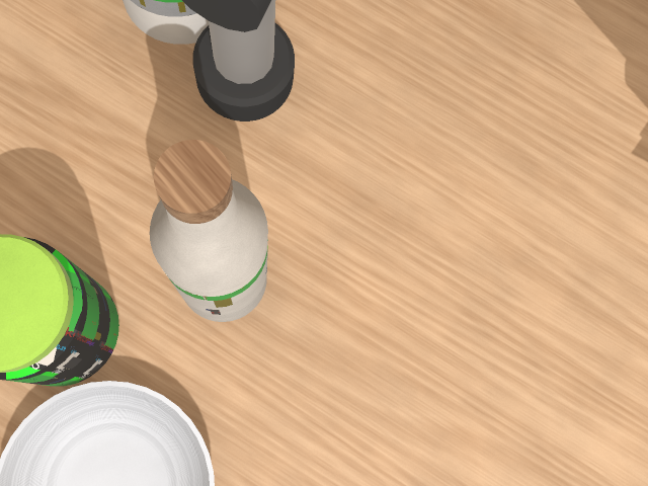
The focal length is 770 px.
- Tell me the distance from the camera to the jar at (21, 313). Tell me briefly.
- The jar at (21, 313) lies at roughly 37.7cm from the camera.
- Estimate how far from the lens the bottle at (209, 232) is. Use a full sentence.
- The estimated depth of the bottle at (209, 232) from the camera is 32.7cm.
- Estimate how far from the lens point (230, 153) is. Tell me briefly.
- The scene depth at point (230, 153) is 54.1cm.
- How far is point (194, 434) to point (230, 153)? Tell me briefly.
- The real-world distance between point (194, 434) and point (230, 153) is approximately 19.6cm.
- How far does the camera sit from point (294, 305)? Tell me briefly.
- The z-distance from the camera to point (294, 305) is 52.1cm.
